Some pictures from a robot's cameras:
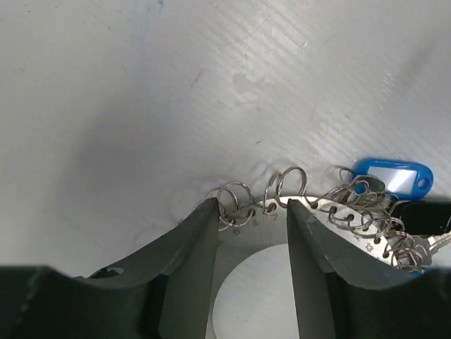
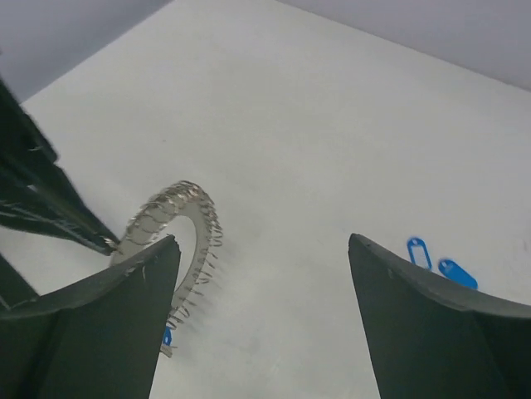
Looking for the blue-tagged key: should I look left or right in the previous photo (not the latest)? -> right
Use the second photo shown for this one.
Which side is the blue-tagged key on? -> right
